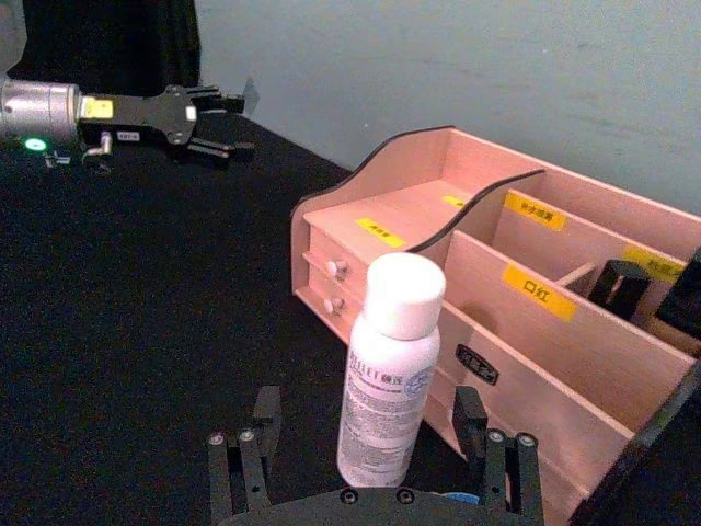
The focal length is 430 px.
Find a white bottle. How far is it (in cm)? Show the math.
Location: (395, 340)
Opposite edges: (346, 363), (430, 378)
Apparent size = √((430 − 346)² + (378 − 363)²) = 85 px
True size ≈ 4.1 cm
Distance from the camera = focal length × true size / apparent size = 430 × 4.1 / 85 = 20.7 cm
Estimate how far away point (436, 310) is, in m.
0.188
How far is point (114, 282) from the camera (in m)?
0.400
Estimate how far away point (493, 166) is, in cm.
40.0
